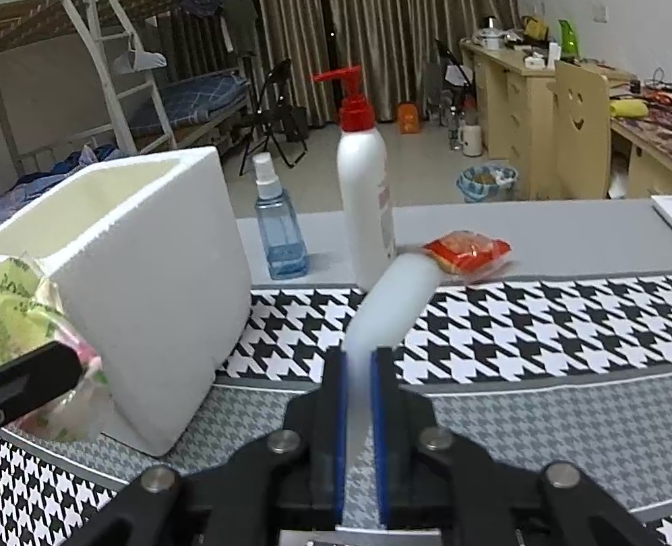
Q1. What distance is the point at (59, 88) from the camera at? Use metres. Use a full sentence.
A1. The depth of the point at (59, 88) is 2.278 metres.

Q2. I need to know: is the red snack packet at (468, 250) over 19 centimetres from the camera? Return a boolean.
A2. True

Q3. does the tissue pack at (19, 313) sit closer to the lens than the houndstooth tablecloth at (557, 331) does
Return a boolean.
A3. True

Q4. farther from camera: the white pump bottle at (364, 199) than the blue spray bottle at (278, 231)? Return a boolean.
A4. False

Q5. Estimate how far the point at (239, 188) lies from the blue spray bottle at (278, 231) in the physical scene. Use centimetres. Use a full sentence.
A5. The point at (239, 188) lies at a distance from the blue spray bottle at (278, 231) of about 246.2 centimetres.

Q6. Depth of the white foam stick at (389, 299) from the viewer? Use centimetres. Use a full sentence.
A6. The distance from the camera to the white foam stick at (389, 299) is 13.1 centimetres.

